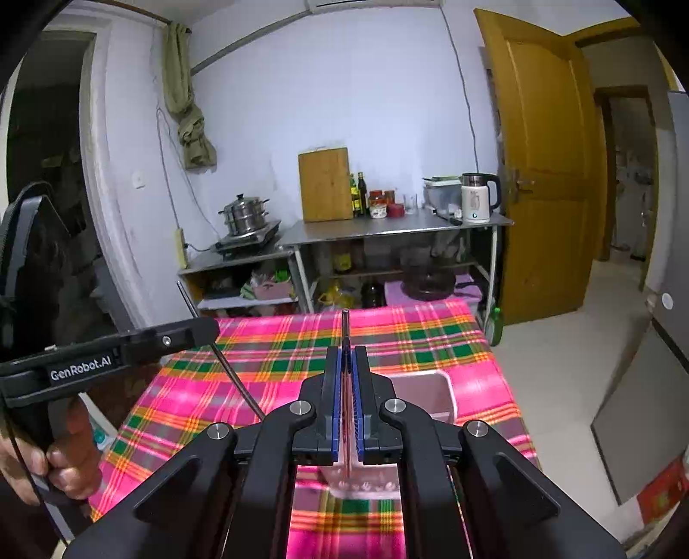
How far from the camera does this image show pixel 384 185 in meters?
1.517

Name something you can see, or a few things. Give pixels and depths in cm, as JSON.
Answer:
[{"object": "steel counter", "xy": [387, 227], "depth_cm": 125.9}, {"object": "holder", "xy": [430, 387], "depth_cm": 27.6}, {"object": "kettle", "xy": [476, 201], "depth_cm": 108.6}]

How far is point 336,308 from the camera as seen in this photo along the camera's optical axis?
1.613 m

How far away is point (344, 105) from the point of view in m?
1.322

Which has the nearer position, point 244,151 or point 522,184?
point 522,184

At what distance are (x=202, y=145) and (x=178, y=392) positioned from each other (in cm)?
159.3

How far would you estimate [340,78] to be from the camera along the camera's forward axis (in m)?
1.238

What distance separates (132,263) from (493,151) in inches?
86.22

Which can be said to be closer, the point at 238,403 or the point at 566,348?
the point at 238,403

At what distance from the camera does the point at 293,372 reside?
496 millimetres

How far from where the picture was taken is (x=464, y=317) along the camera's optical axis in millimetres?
567

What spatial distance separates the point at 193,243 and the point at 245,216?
0.447 meters

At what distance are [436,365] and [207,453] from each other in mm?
458

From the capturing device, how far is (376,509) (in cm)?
24.3

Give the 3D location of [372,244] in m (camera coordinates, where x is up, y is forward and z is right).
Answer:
(0.271, 1.574, 0.176)

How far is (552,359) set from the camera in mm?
1136

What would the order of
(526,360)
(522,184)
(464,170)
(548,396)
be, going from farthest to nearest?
(464,170), (526,360), (522,184), (548,396)

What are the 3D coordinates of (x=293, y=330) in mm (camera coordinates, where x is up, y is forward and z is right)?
(-101, 634, -119)
